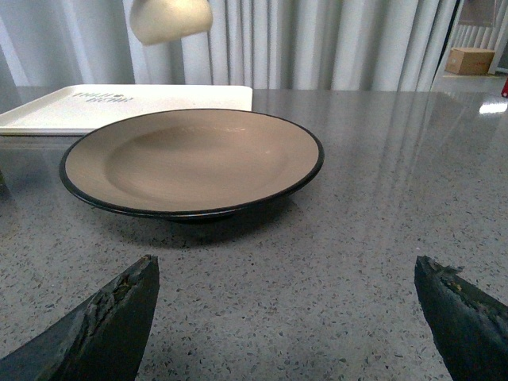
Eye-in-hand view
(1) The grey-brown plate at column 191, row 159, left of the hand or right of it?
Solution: left
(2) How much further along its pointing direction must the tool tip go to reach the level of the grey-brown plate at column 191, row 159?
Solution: 223 millimetres
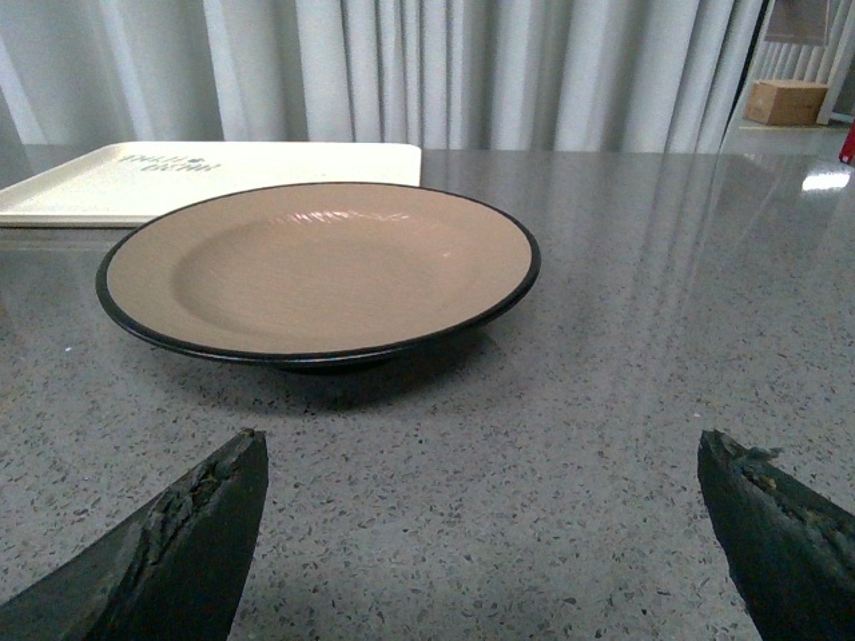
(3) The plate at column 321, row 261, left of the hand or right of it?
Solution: left
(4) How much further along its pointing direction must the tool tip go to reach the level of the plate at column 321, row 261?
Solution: 231 millimetres
